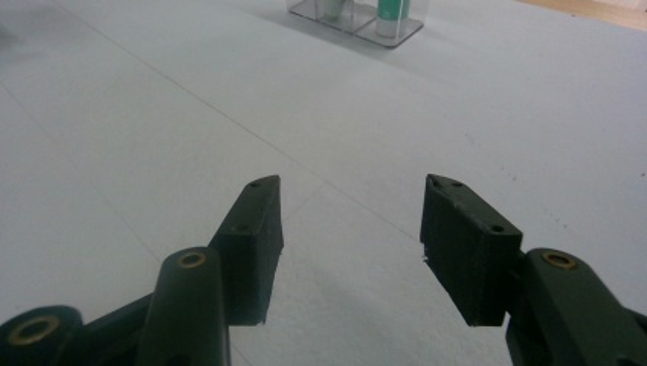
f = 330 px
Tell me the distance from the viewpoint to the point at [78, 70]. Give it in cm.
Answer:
27.9
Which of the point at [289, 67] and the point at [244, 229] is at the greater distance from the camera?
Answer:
point at [289, 67]
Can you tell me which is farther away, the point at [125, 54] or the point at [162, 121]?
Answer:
point at [125, 54]
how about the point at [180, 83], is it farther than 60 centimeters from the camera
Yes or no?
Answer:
No.
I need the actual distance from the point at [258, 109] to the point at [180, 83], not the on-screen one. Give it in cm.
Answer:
7.5
